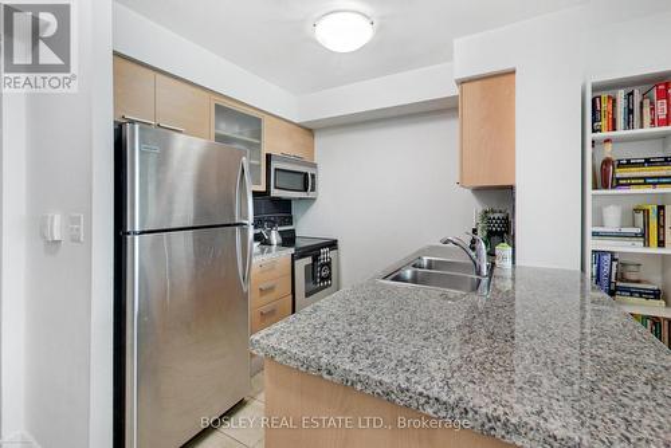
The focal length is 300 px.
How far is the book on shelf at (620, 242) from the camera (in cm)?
159.9
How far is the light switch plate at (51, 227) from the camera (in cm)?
127.3
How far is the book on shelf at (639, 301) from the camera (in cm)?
160.2
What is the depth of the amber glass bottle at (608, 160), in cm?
163.3
